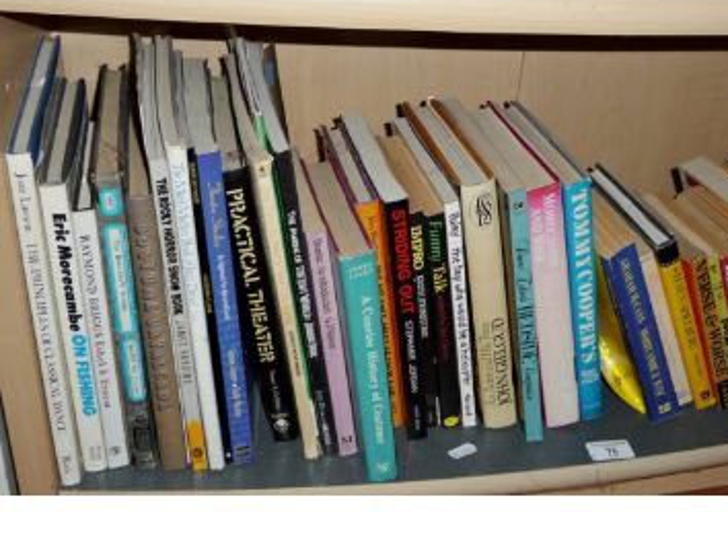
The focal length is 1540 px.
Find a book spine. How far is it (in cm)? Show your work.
Position in the image: (196, 303)
Edges: (175, 147), (216, 467)
Size in pixels = √((216 - 175)² + (467 - 147)²) = 323 px
Physical size ≈ 23.3 cm
Distance from the camera = focal length × physical size / size in pixels = 1540 × 23.3 / 323 = 111.1 cm
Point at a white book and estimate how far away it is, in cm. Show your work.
Position in the image: (68, 266)
Edges: (60, 81), (93, 471)
Size in pixels = √((93 - 60)² + (471 - 81)²) = 391 px
Physical size ≈ 28.3 cm
Distance from the camera = focal length × physical size / size in pixels = 1540 × 28.3 / 391 = 111.5 cm
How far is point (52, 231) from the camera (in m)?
1.088
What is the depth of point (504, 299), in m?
1.178
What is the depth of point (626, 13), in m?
1.056
